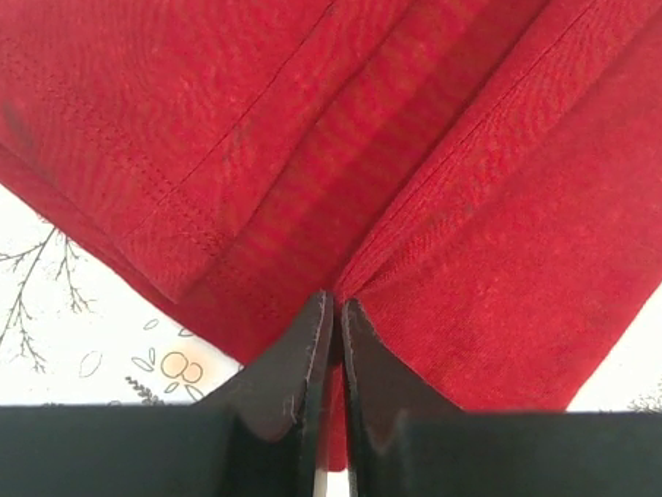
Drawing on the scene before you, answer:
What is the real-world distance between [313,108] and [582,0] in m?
0.09

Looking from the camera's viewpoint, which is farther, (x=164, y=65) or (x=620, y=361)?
(x=620, y=361)

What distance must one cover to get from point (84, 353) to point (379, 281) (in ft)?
0.32

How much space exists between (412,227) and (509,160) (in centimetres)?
3.6

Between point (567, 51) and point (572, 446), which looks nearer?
point (572, 446)

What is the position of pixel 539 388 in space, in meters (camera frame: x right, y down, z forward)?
(0.068, 0.045, 0.184)

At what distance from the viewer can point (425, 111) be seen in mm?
176

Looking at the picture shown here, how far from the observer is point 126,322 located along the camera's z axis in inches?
7.21

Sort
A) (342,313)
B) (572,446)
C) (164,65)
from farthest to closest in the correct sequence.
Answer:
1. (164,65)
2. (342,313)
3. (572,446)

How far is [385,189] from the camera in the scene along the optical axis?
177mm

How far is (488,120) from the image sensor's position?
17.0 cm

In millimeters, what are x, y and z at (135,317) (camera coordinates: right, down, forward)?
(-62, 22, 183)

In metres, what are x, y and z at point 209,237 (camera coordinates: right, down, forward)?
(-0.036, -0.003, 0.171)

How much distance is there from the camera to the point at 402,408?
0.256ft

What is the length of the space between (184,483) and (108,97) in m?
0.16

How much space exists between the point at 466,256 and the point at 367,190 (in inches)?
1.46

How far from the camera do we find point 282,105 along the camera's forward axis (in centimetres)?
17.0

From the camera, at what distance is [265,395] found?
8.3 centimetres

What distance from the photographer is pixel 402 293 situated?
0.18 metres

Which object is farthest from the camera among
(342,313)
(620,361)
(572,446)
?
(620,361)

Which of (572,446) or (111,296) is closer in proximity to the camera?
(572,446)

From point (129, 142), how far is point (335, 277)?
0.07 meters

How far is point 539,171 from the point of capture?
0.18m
